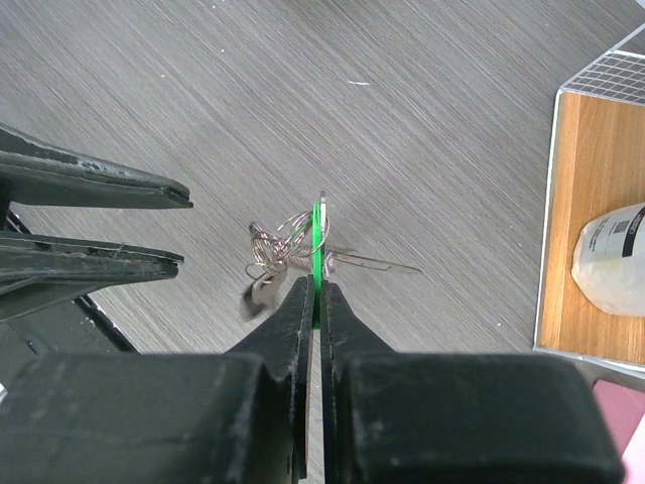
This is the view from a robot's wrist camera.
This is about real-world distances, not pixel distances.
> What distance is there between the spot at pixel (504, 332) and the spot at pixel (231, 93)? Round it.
About 40 centimetres apart.
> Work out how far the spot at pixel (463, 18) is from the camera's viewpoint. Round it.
The depth is 47 centimetres.
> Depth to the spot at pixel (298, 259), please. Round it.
About 42 centimetres.
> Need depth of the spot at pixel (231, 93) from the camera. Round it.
Somewhere near 44 centimetres.
